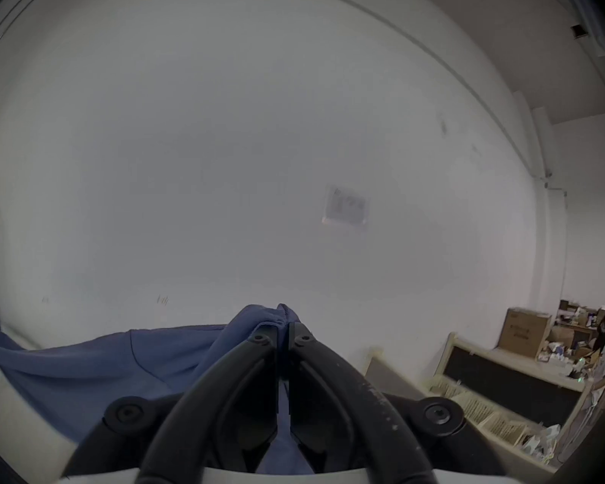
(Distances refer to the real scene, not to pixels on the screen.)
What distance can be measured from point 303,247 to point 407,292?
65.3 centimetres

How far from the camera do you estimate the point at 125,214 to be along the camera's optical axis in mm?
610

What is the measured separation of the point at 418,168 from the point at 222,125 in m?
1.038

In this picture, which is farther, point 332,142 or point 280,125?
point 332,142

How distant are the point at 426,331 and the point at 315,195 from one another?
43.22 inches

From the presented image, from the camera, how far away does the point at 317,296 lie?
2.904ft

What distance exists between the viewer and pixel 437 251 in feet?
3.749

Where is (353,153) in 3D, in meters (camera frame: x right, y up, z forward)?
(0.240, 0.400, 0.916)

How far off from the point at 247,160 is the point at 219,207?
20.7 cm

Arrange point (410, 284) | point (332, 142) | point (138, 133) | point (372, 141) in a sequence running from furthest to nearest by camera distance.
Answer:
point (410, 284), point (372, 141), point (332, 142), point (138, 133)

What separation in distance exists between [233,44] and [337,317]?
1.363 m

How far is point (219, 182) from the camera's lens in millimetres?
728

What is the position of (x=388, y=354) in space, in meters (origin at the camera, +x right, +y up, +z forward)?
(0.487, -0.630, 1.053)

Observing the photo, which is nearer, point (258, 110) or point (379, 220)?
point (258, 110)

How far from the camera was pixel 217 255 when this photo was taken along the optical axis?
2.432 ft

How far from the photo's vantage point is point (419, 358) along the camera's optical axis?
1.167 meters

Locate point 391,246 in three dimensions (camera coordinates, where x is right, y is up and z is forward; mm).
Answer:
(441, -26, 1009)

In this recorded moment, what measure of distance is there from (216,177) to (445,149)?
142.9 cm

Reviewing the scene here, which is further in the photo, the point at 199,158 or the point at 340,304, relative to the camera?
the point at 340,304

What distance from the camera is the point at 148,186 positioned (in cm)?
63.4

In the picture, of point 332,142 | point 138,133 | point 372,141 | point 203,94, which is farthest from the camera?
point 372,141

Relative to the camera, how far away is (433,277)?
44.85 inches

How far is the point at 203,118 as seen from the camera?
2.239 feet
